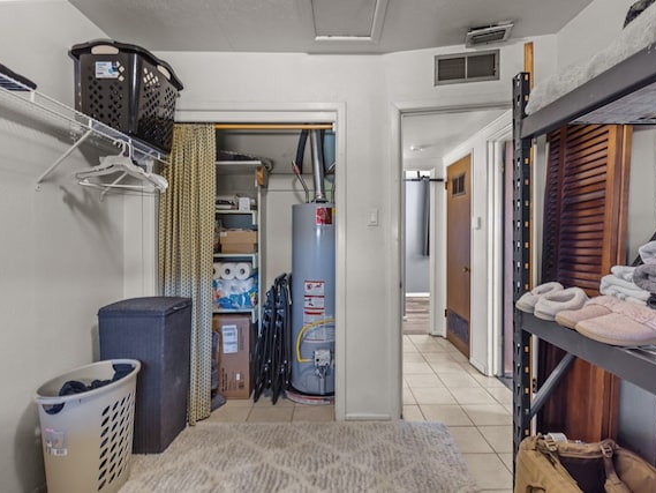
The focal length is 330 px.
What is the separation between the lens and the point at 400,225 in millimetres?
2088

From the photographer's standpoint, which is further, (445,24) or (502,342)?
(502,342)

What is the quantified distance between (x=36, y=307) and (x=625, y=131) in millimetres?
2558

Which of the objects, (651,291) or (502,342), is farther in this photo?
(502,342)

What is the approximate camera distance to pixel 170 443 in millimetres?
1909

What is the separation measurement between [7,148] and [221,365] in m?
1.84

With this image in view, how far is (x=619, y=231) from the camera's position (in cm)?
124

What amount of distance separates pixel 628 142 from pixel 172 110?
228cm

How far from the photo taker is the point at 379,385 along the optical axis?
2097 millimetres

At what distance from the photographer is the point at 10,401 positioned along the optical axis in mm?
1397

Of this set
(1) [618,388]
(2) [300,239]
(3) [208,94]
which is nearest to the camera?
(1) [618,388]

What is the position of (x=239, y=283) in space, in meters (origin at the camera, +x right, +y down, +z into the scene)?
(-0.70, 0.29, 2.64)

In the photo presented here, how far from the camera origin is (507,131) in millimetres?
2543

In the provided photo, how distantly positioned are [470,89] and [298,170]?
1.48 meters

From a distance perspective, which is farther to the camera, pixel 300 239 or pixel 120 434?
pixel 300 239

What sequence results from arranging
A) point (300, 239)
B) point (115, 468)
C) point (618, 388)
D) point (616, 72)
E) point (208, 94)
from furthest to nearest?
point (300, 239), point (208, 94), point (115, 468), point (618, 388), point (616, 72)

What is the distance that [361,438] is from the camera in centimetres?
193

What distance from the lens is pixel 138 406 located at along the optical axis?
1803 mm

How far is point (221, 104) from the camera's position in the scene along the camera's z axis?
2099mm

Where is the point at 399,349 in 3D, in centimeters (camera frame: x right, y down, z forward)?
(46, 66, 209)

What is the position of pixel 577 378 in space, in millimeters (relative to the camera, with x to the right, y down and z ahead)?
(1124, 592, 1439)

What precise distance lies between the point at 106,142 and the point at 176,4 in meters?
0.85

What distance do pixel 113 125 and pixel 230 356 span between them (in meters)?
1.74
